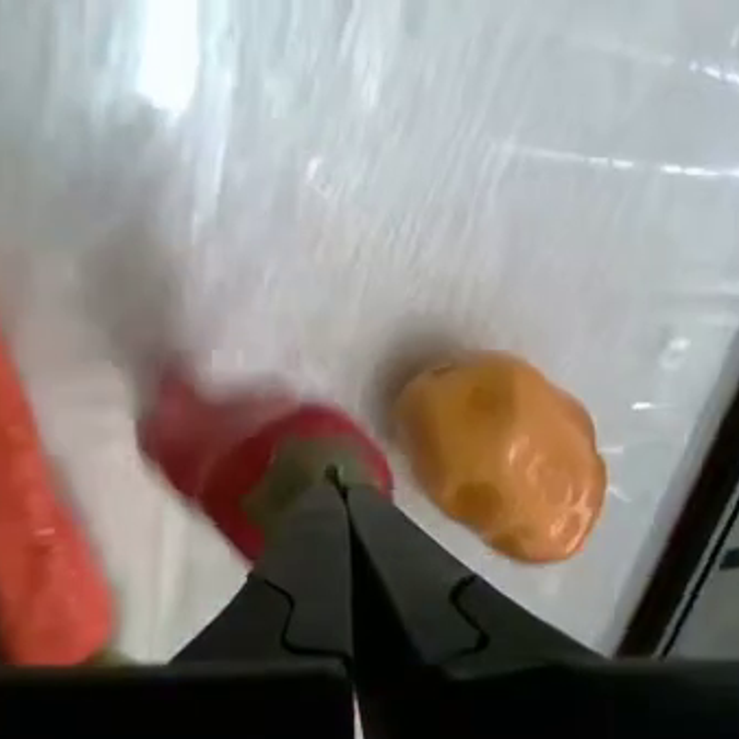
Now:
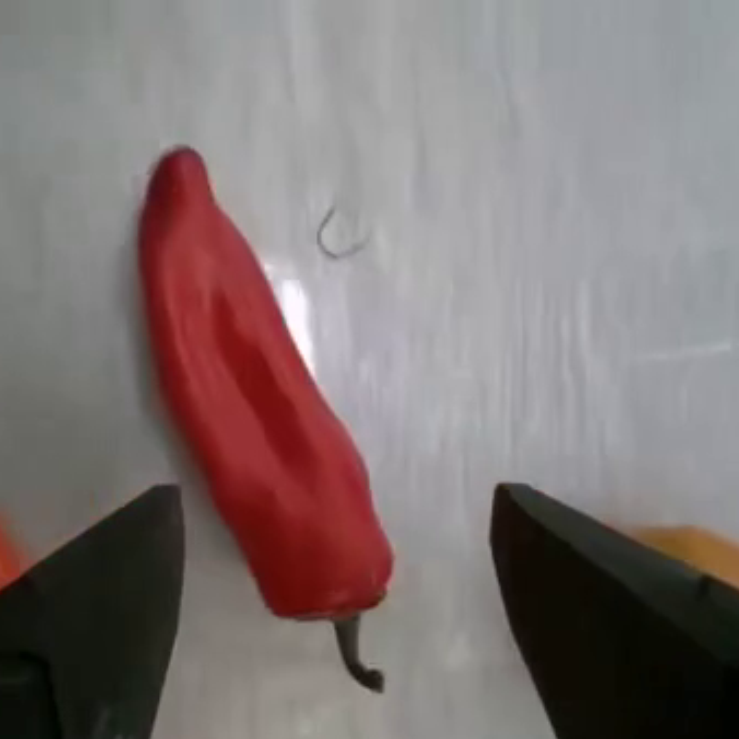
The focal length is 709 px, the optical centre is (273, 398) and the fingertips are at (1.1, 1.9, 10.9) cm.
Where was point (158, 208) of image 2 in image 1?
out of view
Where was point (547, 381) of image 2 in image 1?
[457, 203]
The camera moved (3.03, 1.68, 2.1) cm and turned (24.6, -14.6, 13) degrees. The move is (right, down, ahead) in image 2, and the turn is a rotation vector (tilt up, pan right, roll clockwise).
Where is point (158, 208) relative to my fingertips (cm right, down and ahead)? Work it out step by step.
Match in image 1: out of view, so can't triangulate
Depth ≈ 20.3 cm
Right of the camera = (x - centre x) · depth / focal length = (158 - 273) · 20.3 / 709 = -3.3 cm
Down from the camera = (y - centre y) · depth / focal length = (208 - 398) · 20.3 / 709 = -5.4 cm
From the fingertips = (right, down, depth) - fingertips = (-3.3, -5.4, 20.3) - (1.1, 1.9, 10.9) = (-4.4, -7.3, 9.4) cm
Would the fingertips close on that exact spot? no
